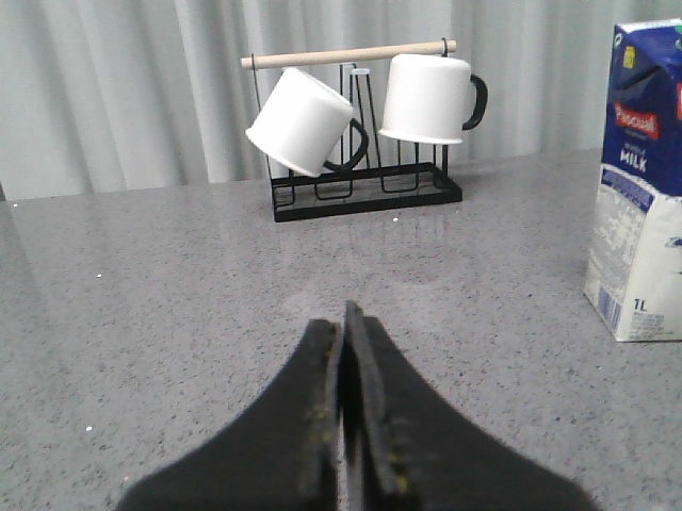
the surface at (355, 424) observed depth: 3.8 in
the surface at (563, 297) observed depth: 16.6 in
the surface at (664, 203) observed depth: 12.4 in
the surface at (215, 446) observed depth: 2.5 in
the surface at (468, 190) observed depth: 26.0 in
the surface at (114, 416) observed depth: 12.9 in
